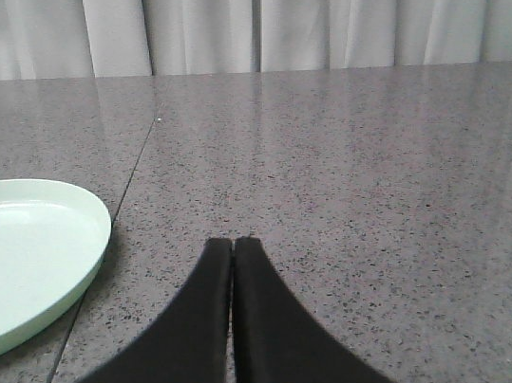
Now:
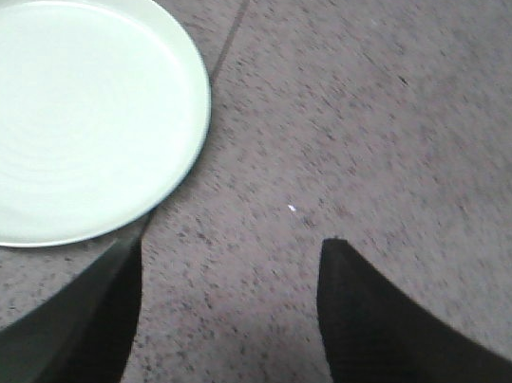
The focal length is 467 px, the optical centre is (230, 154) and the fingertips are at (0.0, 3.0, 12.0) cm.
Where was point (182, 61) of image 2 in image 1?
[91, 215]
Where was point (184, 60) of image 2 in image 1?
[92, 214]
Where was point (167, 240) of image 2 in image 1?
[94, 331]
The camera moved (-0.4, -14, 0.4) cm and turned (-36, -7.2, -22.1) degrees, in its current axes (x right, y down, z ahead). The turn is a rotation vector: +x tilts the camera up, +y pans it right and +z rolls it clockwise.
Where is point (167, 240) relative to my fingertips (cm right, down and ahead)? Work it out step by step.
Same point in image 1: (94, 331)
Lens distortion: small
With the camera's turn undone = (94, 331) rotated by (36, 7.2, 22.1) degrees = (159, -19)
Disparity in y = -19 - 240 = -259 px
Pixels from centre = -19 - 154 = -173 px
Depth = (focal length * move down - pixels from centre * move ahead) / disparity = (467 * (-14) - (-173) * 0.4) / (-259) = (-6538 - (-69.2)) / (-259) = -6468.8 / (-259) = 25.0 cm
Right of the camera = (x - centre x) * depth / focal length = (167 - 230) * 25.0 / 467 = -3.4 cm
Down from the camera = (y - centre y) * depth / focal length = (240 - 154) * 25.0 / 467 = 4.6 cm
Offset = (right, down, depth) - fingertips = (-3.4, 4.6, 25.0) - (0.0, 3.0, 12.0) = (-3.4, 1.6, 13.0) cm
If I closed now, would that point be between the fingertips? no
